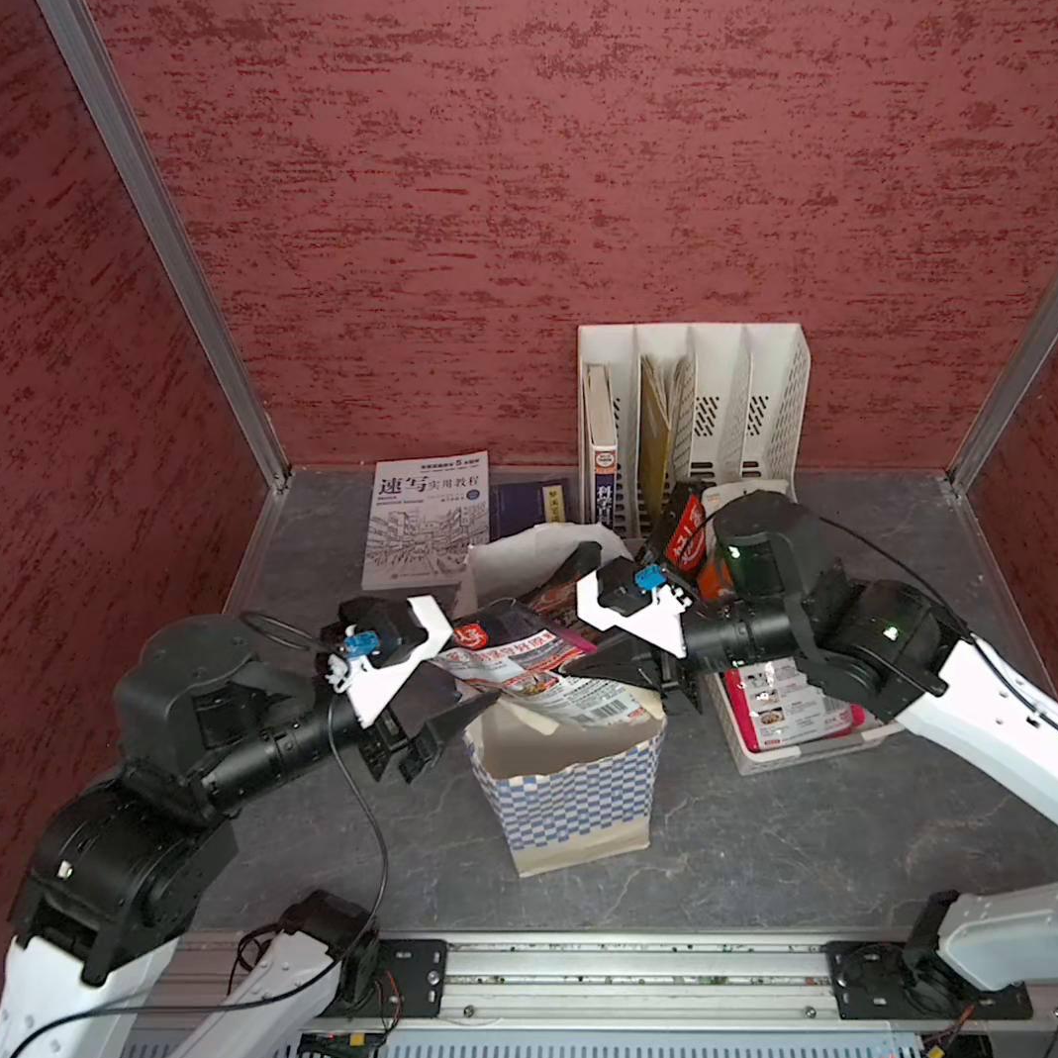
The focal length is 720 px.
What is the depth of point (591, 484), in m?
0.971
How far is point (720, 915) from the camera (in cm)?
79.8
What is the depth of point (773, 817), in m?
0.868
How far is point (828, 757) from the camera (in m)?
0.903
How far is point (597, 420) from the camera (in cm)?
95.3
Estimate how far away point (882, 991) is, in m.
0.744
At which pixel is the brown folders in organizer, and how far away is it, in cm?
(665, 412), 98.6 cm
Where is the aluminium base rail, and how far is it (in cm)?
(526, 986), 76.4 cm
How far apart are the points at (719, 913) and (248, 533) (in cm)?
93.1
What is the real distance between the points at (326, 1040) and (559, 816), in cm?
34.0
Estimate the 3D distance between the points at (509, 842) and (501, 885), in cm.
13.1
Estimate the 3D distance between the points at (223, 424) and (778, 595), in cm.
95.6
